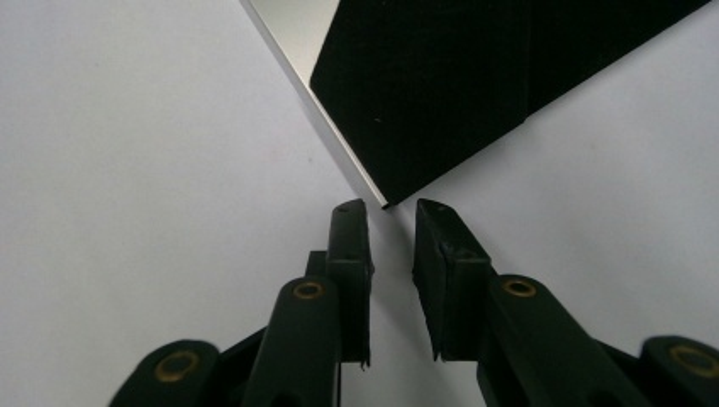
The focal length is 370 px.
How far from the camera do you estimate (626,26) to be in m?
0.12

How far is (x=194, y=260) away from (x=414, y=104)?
9.2 centimetres

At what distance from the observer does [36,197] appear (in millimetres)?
136

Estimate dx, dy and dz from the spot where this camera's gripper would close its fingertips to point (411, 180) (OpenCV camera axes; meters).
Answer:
(0.008, -0.014, 0.006)

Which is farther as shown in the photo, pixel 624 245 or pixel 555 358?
pixel 624 245

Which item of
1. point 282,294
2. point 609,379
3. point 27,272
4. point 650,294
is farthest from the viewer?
point 27,272

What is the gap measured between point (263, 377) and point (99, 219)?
117 millimetres

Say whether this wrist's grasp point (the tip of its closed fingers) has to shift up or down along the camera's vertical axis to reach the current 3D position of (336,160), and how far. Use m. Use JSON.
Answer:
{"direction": "up", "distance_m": 0.021}

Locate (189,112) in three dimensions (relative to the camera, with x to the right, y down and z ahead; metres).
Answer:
(-0.062, -0.033, 0.134)

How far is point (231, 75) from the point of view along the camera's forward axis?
5.25 inches

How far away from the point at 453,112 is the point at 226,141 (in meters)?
0.08

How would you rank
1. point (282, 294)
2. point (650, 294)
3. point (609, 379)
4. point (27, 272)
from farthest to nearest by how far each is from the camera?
1. point (27, 272)
2. point (650, 294)
3. point (282, 294)
4. point (609, 379)

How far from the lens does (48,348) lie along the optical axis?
0.426ft

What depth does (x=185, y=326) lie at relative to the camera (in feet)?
0.41

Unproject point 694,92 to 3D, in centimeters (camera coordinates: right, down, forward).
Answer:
(10.8, -3.6, 11.8)

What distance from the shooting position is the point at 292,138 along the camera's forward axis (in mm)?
129

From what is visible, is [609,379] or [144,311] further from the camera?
[144,311]

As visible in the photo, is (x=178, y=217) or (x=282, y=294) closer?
(x=282, y=294)

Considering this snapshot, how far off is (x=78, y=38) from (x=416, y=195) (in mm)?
142

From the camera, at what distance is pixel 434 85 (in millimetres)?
121

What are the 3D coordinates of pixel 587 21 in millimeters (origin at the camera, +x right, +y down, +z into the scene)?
(75, -60, 120)

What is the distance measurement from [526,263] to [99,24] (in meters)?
0.18

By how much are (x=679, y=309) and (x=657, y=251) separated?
18 mm

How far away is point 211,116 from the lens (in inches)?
5.22

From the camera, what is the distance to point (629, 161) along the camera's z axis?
11.8 cm

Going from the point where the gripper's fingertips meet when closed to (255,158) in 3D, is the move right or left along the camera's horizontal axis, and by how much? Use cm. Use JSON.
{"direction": "left", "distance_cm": 4.5}

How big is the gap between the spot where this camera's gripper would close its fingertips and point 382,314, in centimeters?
3.0
